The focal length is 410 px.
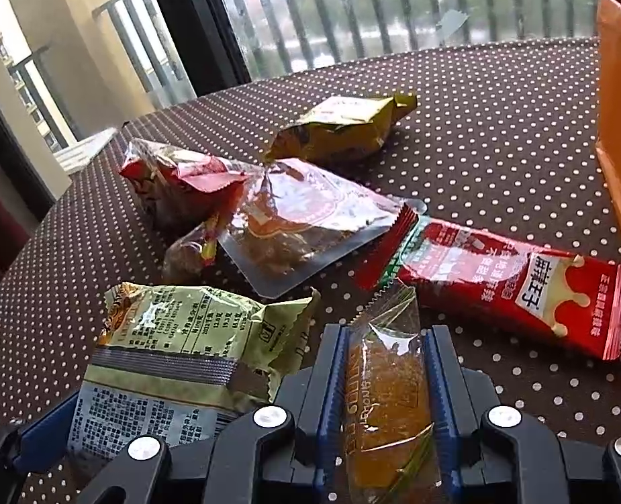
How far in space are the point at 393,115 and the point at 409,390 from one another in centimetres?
25.3

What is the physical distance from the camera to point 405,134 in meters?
0.315

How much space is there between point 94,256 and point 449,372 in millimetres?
348

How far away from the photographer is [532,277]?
174 millimetres

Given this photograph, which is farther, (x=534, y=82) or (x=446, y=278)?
(x=534, y=82)

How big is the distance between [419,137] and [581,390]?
0.741 ft

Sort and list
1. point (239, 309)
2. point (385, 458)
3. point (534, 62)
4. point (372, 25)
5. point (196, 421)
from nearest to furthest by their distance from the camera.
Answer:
1. point (385, 458)
2. point (196, 421)
3. point (239, 309)
4. point (534, 62)
5. point (372, 25)

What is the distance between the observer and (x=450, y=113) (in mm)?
318

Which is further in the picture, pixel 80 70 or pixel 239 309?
pixel 80 70

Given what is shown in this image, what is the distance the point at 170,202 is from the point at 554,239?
0.853 ft

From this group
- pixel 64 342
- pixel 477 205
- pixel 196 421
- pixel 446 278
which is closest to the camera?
pixel 196 421

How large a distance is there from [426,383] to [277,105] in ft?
1.288

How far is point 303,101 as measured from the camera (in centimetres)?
42.3

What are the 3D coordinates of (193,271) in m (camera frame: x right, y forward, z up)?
(-0.071, 0.242, -0.012)

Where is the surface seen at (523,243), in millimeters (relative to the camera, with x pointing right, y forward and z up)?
(108, 191, 4)

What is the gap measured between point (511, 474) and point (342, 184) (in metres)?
0.208

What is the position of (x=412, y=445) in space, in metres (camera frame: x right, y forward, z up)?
(0.023, 0.091, -0.047)

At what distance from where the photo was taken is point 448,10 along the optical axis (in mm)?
570

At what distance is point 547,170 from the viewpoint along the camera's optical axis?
0.235 meters

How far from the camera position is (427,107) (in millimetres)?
336

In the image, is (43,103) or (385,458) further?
(43,103)

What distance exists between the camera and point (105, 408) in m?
0.128

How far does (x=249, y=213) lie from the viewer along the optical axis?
23.8cm
